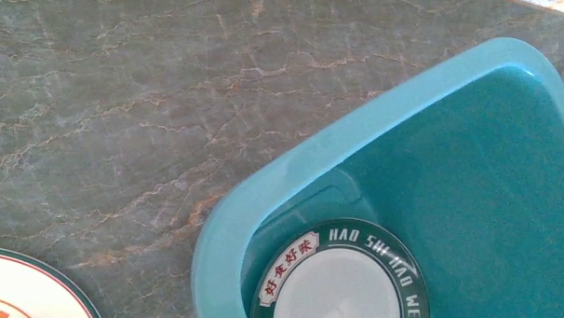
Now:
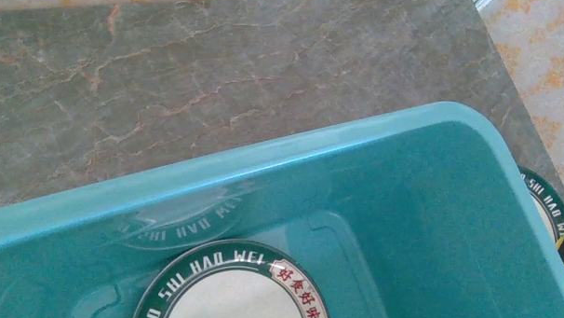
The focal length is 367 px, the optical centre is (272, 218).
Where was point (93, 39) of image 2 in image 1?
out of view
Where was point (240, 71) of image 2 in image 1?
[390, 48]
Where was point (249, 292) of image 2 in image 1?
[341, 267]
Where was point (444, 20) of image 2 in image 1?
out of view
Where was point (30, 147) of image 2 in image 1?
[182, 52]
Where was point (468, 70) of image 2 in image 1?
out of view
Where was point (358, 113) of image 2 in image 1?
hidden
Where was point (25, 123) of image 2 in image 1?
[185, 26]
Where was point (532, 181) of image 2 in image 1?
out of view
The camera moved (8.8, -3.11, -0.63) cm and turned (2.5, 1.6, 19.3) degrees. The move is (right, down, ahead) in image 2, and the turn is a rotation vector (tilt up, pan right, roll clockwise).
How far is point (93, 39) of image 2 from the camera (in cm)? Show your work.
In image 1: out of view, so can't triangulate
Depth ≈ 36.0 cm
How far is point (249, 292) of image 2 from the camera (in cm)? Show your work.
In image 1: (341, 267)
Lens distortion: small
Without the rotation = (341, 267) rotated by (-2.5, -1.6, -19.3) degrees = (346, 259)
Parallax in x = 346 - 249 = 97 px
Pixels from centre = 346 - 272 = 74 px
Depth = (focal length × move right - pixels from centre × move ahead) / parallax = (367 × 8.8 - 74 × (-0.63)) / 97 = (3229.6 - (-46.62)) / 97 = 3276.22 / 97 = 33.8 cm
